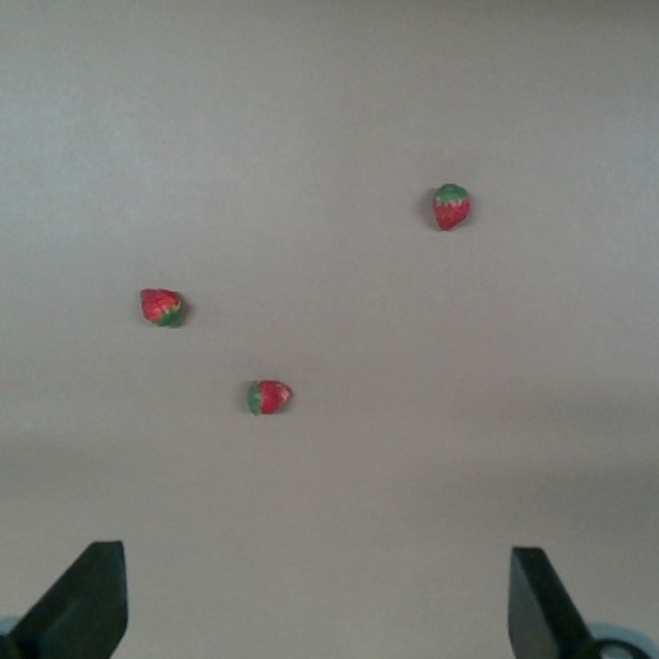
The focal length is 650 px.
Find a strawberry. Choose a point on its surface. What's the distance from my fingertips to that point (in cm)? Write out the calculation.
Where the fingertips would meet: pixel (323, 558), depth: about 16.4 cm
Strawberry: pixel (450, 199), depth: about 55.1 cm
Forward = object depth - fingertip depth = 55.1 - 16.4 = 38.7 cm
Right of the fingertips: about 8.2 cm
Down from the fingertips: about -16.2 cm
Straight-line distance = sqrt(forward^2 + right^2 + down^2) = sqrt(38.7^2 + 8.2^2 + (-16.2)^2) = 42.7 cm
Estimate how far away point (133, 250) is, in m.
0.580
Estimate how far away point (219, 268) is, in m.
0.582
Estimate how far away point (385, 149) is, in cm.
57.0
